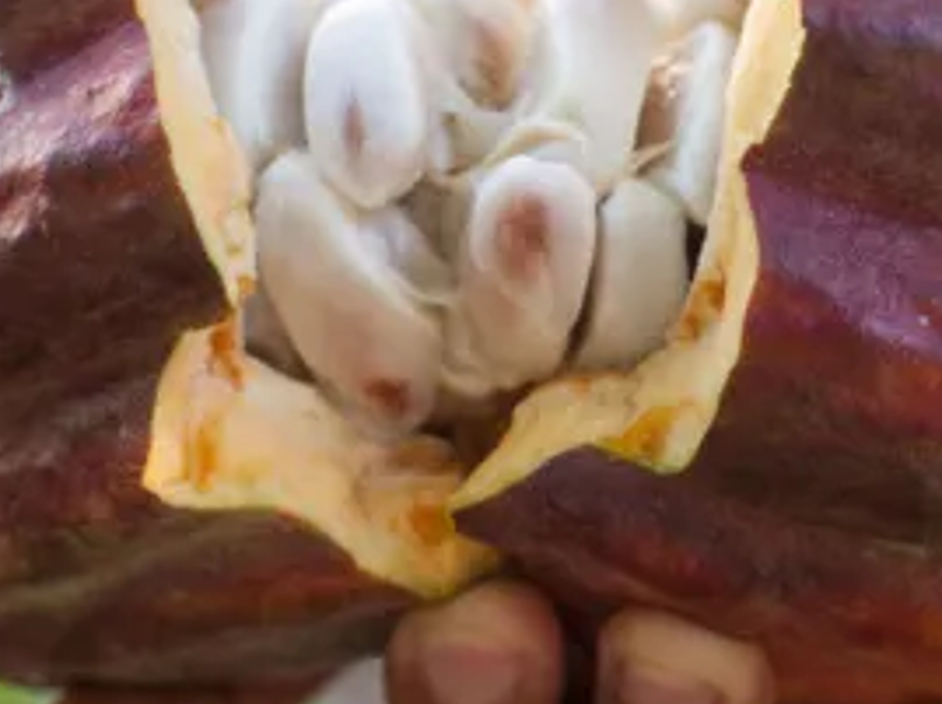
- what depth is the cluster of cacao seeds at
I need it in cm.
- 35.7 cm
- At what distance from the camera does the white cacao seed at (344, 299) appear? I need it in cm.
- 34.8 cm
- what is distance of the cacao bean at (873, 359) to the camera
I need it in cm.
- 33.9 cm
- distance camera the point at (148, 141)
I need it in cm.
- 33.9 cm
